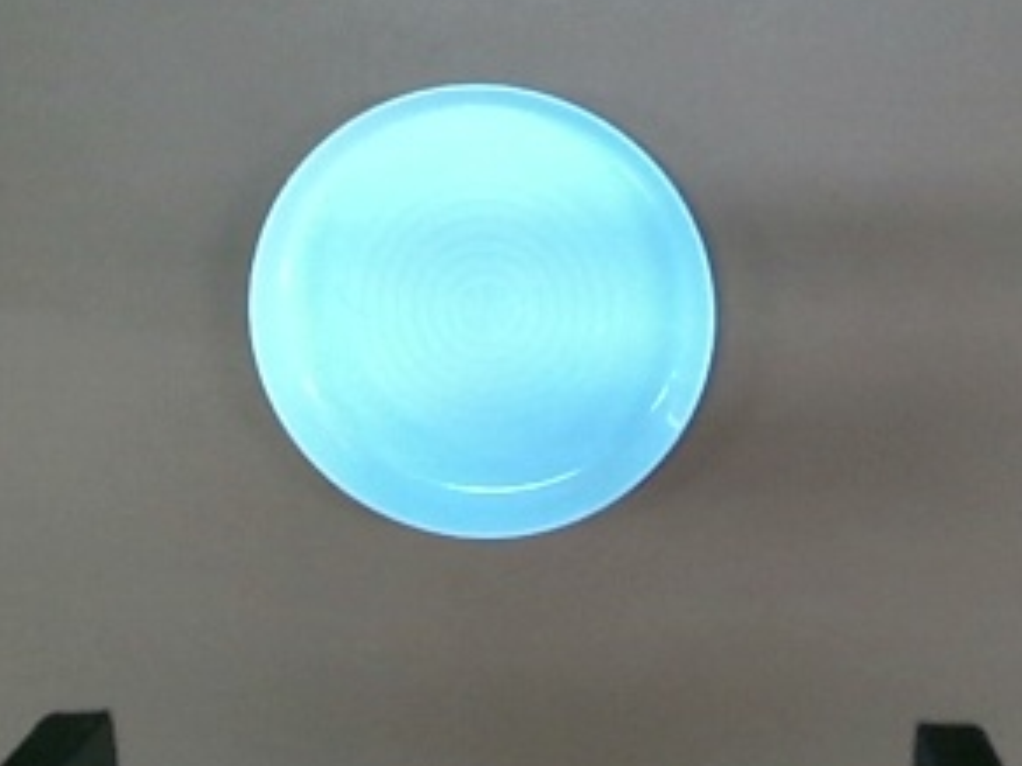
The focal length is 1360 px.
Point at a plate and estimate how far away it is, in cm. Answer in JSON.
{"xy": [481, 274], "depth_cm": 54.5}
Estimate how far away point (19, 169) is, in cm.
54.6
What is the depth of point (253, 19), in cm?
53.4
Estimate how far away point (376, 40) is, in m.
0.535
